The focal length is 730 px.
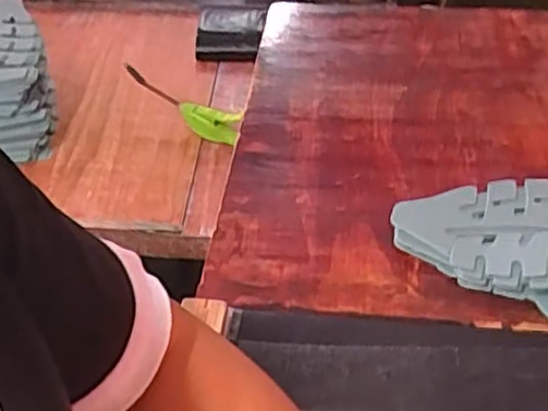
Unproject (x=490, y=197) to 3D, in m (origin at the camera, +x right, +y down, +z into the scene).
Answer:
(0.174, -0.006, 0.583)

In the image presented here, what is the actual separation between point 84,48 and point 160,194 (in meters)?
0.379

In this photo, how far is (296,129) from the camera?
0.683 m

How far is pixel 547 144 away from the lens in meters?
0.645

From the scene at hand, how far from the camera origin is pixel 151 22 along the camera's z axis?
122.6cm

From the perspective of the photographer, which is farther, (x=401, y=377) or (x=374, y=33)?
(x=374, y=33)

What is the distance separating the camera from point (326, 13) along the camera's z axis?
82.2cm

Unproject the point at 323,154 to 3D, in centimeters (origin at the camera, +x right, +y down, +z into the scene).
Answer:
(4.4, -4.6, 65.9)

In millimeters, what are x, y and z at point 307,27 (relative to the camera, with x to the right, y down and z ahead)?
(38, -198, 818)

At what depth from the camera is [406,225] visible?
57.2 centimetres

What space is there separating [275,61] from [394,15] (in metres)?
0.142

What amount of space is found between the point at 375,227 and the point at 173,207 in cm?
38.0

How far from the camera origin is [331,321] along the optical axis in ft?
1.746

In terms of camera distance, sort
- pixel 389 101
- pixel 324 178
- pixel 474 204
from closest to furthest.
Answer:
pixel 474 204 → pixel 324 178 → pixel 389 101

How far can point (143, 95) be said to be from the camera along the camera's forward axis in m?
1.027

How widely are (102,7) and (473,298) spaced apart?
89.4cm

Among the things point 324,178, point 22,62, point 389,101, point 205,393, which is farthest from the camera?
point 22,62

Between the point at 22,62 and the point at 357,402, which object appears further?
the point at 22,62

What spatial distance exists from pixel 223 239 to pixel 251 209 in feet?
0.132

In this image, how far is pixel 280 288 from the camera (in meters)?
0.556

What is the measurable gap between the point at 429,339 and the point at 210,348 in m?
0.209

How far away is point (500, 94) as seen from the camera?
2.327 feet

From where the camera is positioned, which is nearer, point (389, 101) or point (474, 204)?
point (474, 204)
